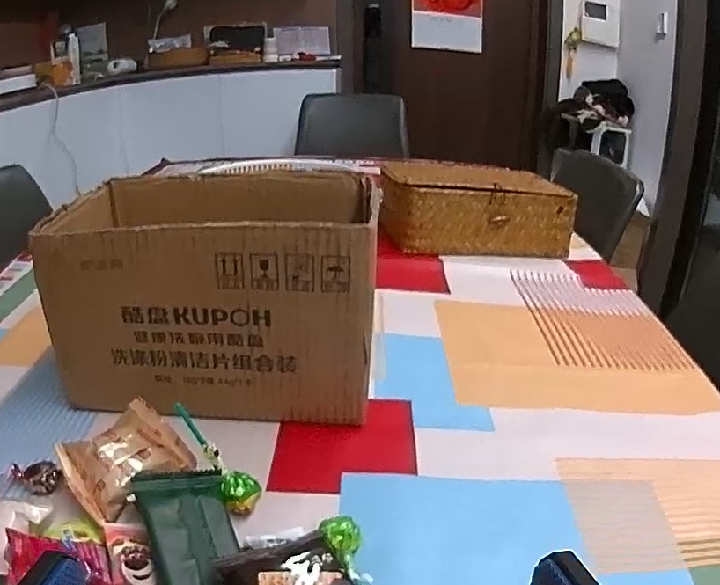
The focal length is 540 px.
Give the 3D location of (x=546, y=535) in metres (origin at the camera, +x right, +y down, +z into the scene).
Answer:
(0.117, 0.142, 0.292)

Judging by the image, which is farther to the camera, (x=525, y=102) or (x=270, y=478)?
(x=525, y=102)

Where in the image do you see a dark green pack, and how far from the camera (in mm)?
(187, 544), 247 mm

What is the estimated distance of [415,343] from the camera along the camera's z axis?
0.496 meters

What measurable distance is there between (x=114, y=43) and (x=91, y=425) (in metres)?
2.424

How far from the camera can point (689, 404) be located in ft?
1.390

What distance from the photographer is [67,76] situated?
1705mm

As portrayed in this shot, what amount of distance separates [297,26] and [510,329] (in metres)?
2.069

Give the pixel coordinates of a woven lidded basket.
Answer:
(476, 204)

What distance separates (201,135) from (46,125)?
0.717 m

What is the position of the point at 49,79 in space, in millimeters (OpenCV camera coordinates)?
(-1115, -857, 1689)

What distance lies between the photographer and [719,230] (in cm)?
163.1

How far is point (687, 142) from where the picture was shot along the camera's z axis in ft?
5.621

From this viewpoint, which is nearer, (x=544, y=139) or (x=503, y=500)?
(x=503, y=500)

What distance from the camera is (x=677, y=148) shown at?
1.739 m

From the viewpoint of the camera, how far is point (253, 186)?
45.0 cm

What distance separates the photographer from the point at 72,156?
1.690 metres

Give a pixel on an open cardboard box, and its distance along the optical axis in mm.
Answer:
[211, 324], 343 mm

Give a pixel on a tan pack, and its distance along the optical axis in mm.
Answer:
[121, 459], 290 mm

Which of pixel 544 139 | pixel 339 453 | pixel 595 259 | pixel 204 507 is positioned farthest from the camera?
pixel 544 139

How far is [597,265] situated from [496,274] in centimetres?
17.5
